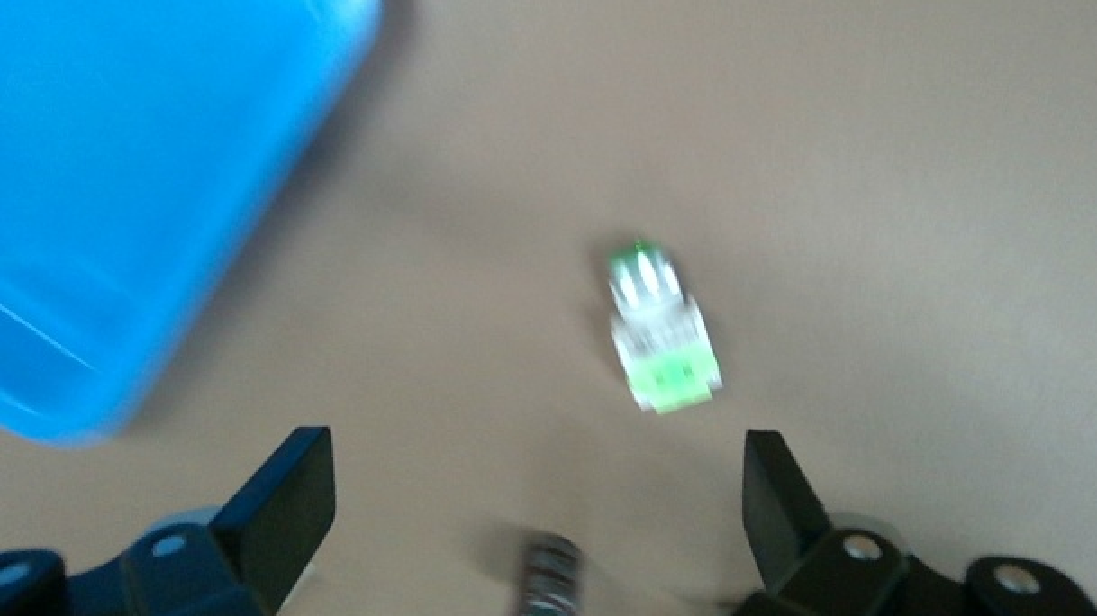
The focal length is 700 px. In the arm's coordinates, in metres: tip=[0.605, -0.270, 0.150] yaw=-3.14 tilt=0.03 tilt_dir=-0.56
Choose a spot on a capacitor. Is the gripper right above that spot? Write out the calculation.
Capacitor: pixel (550, 588)
Where the gripper would land: (568, 322)
Error right in the image ~ -0.008 m
Error up in the image ~ -0.105 m
Image right, in the arm's axes = (cos(yaw), sin(yaw)) = (cos(-3.14), sin(-3.14)) = (-1.000, -0.002)
Image up, in the arm's axes = (-sin(yaw), cos(yaw)) = (0.002, -1.000)
Move = error right * image right + error up * image up = -0.008 * (-1.000, -0.002) + (-0.105) * (0.002, -1.000) = (0.008, 0.105) m
Goal = tip + move = (0.605, -0.270) + (0.008, 0.105) = (0.613, -0.165) m
Length of the move = sqrt(0.008**2 + 0.105**2) = 0.105 m
Lined up (within 0.02 m)? 0.105 >= 0.02, so no
